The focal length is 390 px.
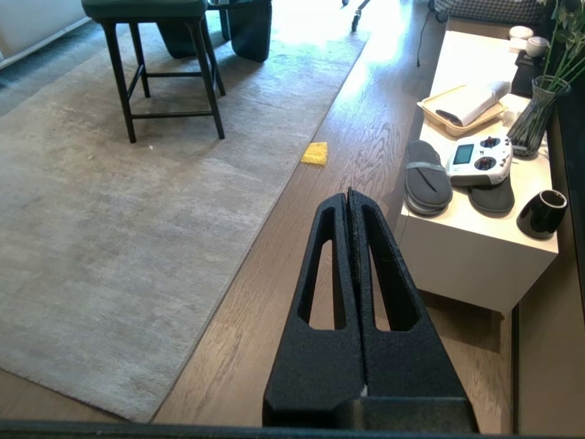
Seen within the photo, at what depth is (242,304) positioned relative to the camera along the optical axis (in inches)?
49.78

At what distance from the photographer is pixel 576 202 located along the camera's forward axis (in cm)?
101.1

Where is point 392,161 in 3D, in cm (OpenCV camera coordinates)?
(44.6, -26.0, 173.6)

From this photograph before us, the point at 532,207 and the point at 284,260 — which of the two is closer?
the point at 532,207

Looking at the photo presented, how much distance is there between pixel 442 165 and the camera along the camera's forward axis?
108.6cm

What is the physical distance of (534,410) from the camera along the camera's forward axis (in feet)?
3.068

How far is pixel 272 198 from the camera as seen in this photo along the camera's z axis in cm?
157.5

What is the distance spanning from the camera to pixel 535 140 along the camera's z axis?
1.106m

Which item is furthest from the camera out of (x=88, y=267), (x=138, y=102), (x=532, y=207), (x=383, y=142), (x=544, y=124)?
(x=138, y=102)

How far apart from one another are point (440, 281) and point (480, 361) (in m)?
0.279

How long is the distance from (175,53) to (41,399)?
1.846 meters

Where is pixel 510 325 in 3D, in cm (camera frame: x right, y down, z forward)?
(70.1, 34.1, 121.2)

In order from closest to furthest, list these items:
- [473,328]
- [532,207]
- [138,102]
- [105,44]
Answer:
[532,207] < [473,328] < [138,102] < [105,44]

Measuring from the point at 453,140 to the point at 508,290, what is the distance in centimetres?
46.8

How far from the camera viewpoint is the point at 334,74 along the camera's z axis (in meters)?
2.224

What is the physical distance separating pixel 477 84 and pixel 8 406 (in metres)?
1.673

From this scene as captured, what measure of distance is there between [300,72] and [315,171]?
0.832 meters

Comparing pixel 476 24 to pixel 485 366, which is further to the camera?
pixel 476 24

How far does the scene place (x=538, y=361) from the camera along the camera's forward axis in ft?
3.239

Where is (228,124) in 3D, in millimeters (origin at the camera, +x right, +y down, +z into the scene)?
(-303, -452, 1895)

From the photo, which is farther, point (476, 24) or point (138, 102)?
point (138, 102)

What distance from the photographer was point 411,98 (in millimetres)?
2086

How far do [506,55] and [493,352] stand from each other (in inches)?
46.26
